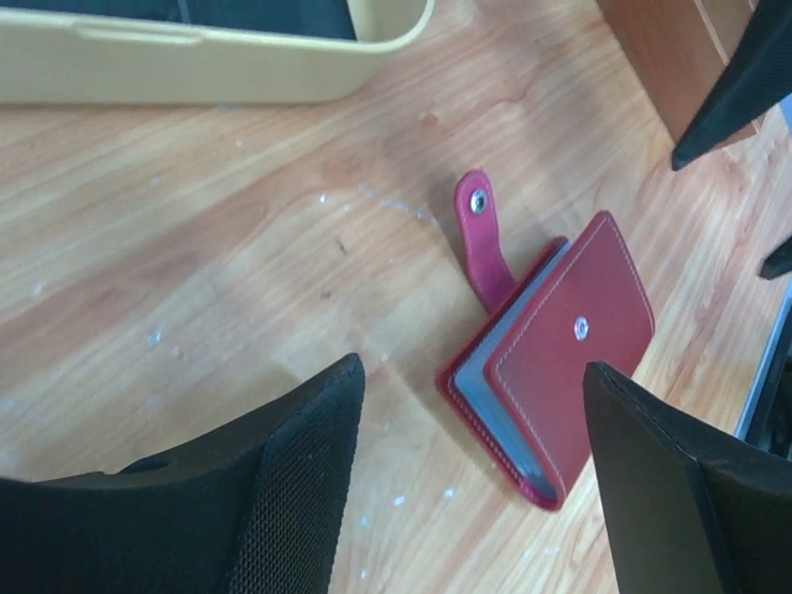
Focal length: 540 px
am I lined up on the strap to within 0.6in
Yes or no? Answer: No.
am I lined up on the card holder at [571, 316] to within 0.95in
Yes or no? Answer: No.
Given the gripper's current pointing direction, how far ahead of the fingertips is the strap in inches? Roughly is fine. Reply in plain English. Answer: Close to 3in.
